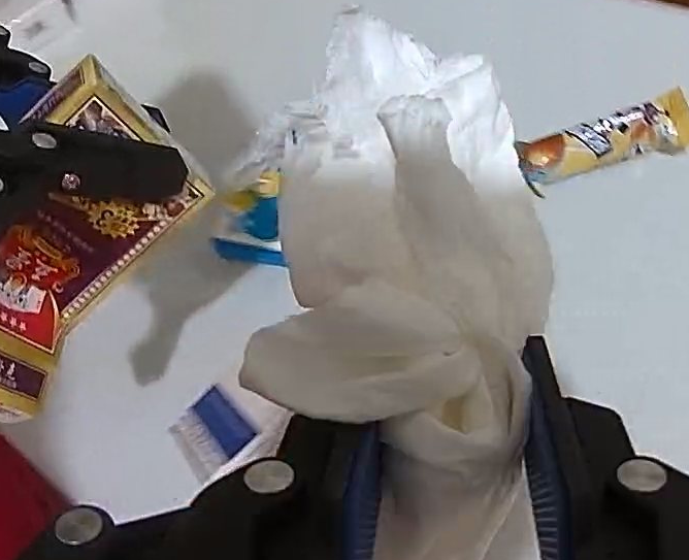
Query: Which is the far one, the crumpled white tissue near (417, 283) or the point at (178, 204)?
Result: The point at (178, 204) is deeper.
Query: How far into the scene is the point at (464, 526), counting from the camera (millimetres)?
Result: 112 millimetres from the camera.
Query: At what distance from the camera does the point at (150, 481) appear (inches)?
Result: Its depth is about 12.3 inches.
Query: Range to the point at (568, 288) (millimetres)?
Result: Looks like 309 millimetres.
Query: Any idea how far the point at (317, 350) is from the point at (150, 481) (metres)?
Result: ~0.247 metres
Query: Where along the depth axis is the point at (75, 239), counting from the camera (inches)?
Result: About 7.4 inches from the camera.
